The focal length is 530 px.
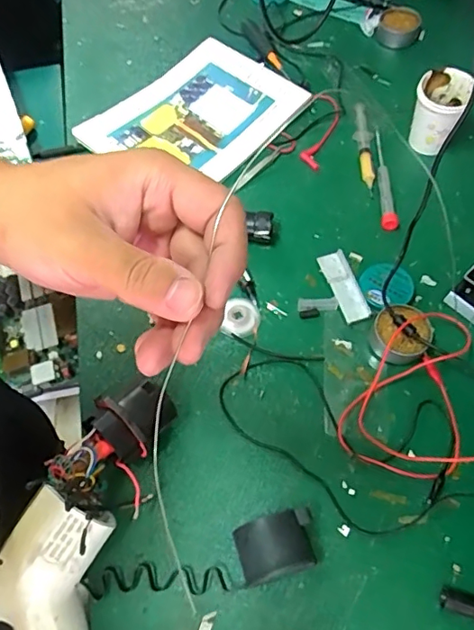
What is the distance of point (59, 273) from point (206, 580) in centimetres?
39.1

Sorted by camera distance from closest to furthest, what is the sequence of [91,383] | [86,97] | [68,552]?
[68,552] < [91,383] < [86,97]

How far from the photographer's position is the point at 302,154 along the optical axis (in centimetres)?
77.0

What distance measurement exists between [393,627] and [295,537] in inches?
5.14

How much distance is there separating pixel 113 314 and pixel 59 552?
28.7cm

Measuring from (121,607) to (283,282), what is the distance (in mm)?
404

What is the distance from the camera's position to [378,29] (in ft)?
2.928

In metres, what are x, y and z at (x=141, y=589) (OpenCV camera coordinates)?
(-0.094, 0.269, 0.499)

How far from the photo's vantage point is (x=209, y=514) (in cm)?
53.4

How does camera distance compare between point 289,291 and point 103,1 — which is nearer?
point 289,291

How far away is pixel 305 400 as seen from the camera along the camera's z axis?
58.8 cm

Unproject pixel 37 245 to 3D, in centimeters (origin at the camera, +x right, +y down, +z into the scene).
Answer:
(-8.4, -2.9, 22.0)

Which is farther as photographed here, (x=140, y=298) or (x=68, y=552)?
(x=68, y=552)

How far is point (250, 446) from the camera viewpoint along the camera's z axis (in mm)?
568

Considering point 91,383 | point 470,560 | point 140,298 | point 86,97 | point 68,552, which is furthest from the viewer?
point 86,97

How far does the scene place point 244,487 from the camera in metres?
0.546

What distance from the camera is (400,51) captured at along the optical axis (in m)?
0.883

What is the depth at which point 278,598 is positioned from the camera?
49.2cm

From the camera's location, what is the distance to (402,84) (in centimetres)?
82.8

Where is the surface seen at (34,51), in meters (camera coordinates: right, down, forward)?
(-0.457, -0.588, 1.198)

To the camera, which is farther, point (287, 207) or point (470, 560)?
point (287, 207)

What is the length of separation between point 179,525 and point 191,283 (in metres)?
0.392

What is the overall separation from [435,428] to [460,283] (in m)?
0.191
